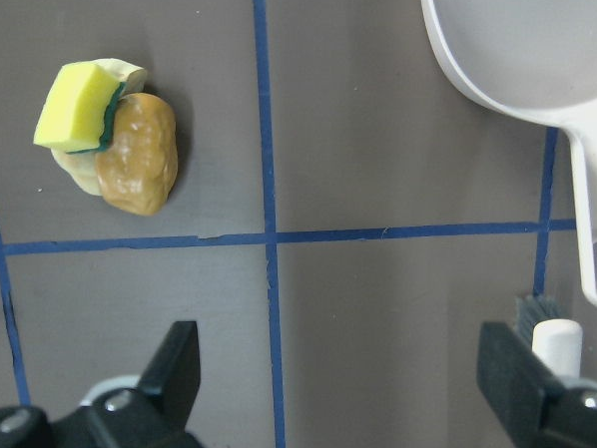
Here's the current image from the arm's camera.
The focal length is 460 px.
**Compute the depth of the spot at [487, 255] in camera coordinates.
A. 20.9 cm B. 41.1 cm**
B

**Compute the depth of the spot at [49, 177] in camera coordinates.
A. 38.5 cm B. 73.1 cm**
A

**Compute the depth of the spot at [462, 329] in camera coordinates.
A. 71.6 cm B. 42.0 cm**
B

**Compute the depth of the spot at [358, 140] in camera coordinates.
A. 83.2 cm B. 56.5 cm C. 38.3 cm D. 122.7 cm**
C

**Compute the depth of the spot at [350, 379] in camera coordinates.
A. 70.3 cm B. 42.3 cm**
B

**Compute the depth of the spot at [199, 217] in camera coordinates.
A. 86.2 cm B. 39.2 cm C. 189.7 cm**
B

